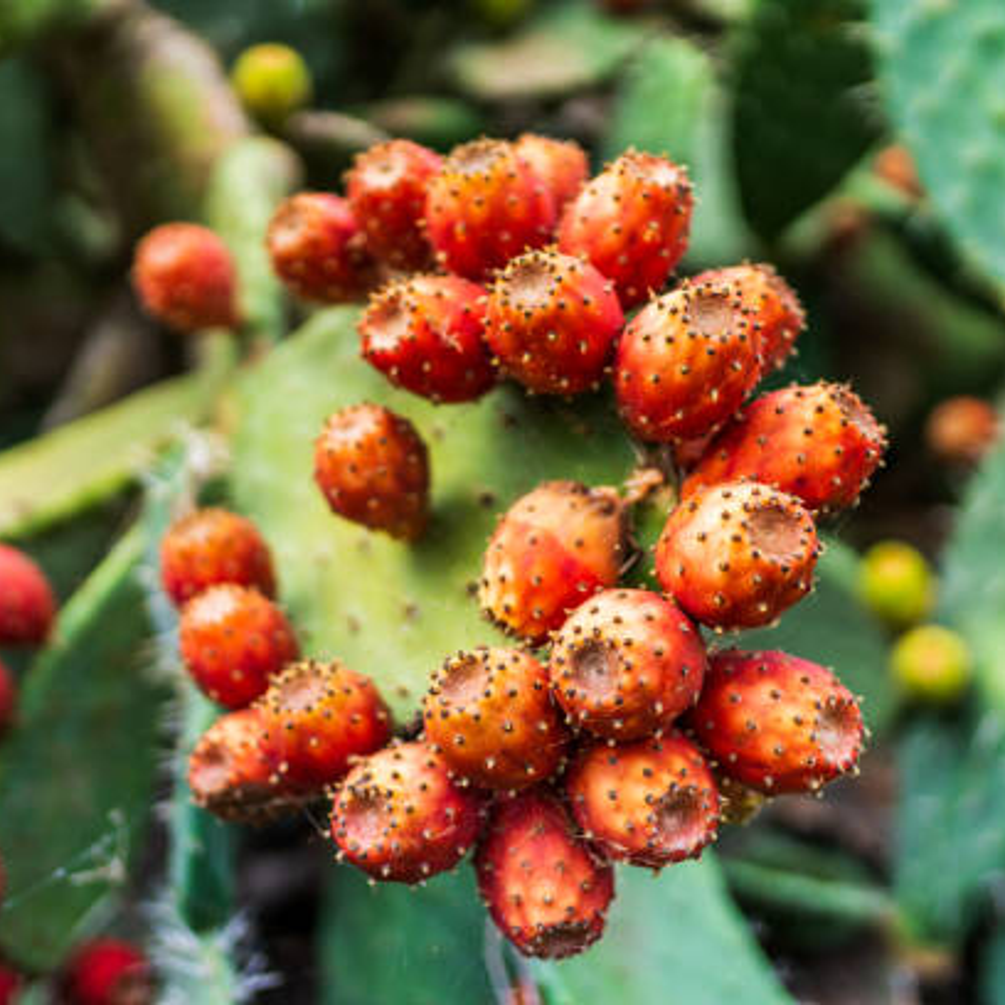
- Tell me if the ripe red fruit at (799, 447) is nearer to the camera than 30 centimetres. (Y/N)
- N.
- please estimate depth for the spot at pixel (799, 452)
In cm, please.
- 60.8 centimetres.
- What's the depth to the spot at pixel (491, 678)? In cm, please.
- 59.7 centimetres.
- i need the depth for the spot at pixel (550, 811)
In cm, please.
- 61.5 centimetres.
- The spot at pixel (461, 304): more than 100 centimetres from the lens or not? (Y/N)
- N.
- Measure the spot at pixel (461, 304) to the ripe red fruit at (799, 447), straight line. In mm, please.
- 141 millimetres.
